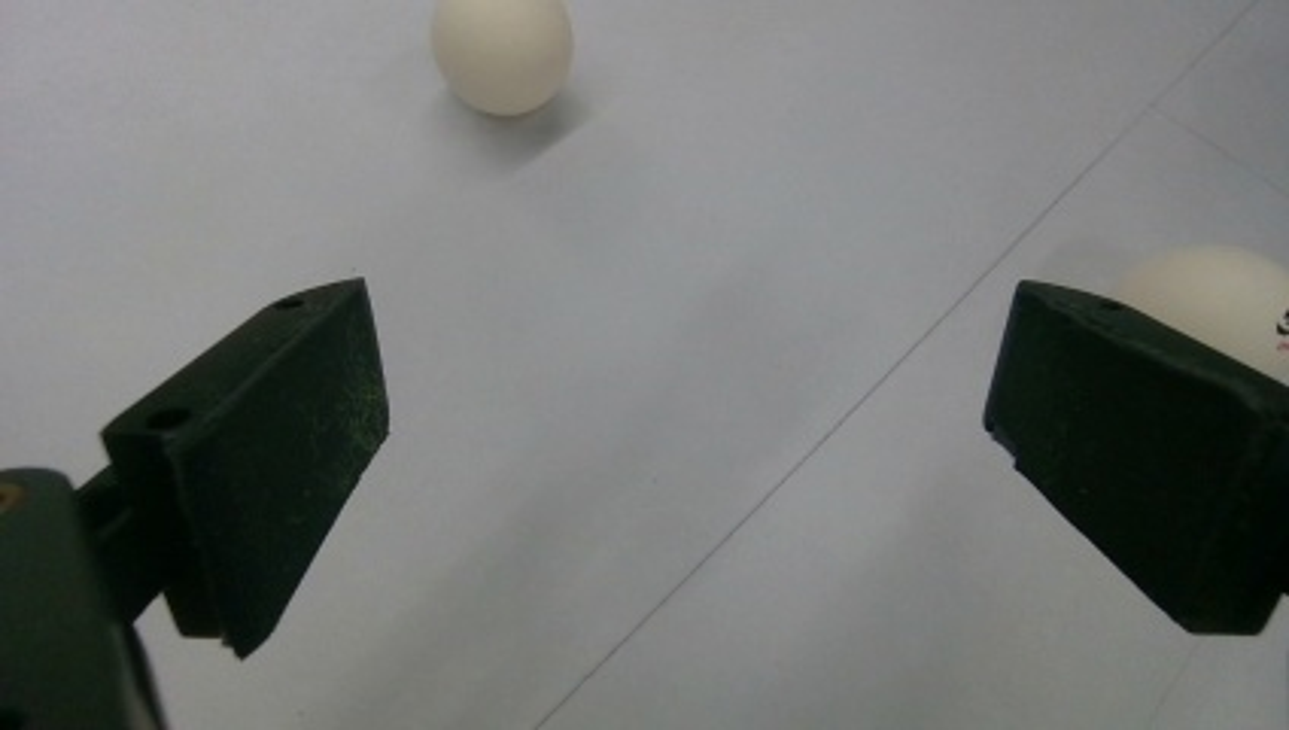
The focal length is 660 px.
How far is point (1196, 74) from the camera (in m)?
0.231
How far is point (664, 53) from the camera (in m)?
0.218
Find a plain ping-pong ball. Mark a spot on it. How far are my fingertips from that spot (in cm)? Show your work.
Where the fingertips would meet: pixel (673, 336), depth ~ 10.8 cm
Plain ping-pong ball: pixel (500, 38), depth ~ 17.3 cm
Forward = object depth - fingertip depth = 17.3 - 10.8 = 6.5 cm
Right of the fingertips ~ -4.3 cm
Down from the fingertips ~ -8.2 cm
Straight-line distance = sqrt(forward**2 + right**2 + down**2) = sqrt(6.5**2 + (-4.3)**2 + (-8.2)**2) = 11.3 cm
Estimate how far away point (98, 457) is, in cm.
15.2
